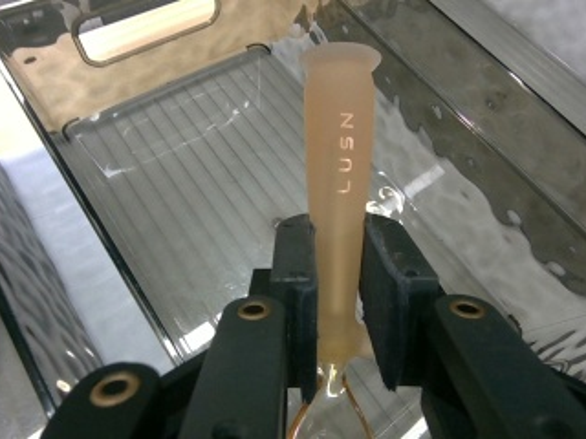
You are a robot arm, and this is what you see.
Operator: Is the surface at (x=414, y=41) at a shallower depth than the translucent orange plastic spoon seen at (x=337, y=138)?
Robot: no
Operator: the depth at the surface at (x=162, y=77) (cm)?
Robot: approx. 26.0 cm
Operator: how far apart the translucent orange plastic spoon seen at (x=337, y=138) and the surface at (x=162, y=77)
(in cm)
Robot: approx. 21.5 cm
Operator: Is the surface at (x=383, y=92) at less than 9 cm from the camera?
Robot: no
